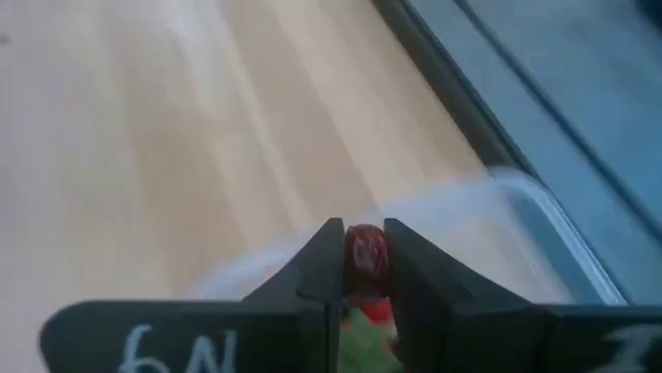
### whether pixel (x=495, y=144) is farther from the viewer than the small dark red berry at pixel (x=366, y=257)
Yep

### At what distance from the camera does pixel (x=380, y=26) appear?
Around 314 mm

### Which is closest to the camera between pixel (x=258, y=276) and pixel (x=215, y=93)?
Pixel (x=258, y=276)

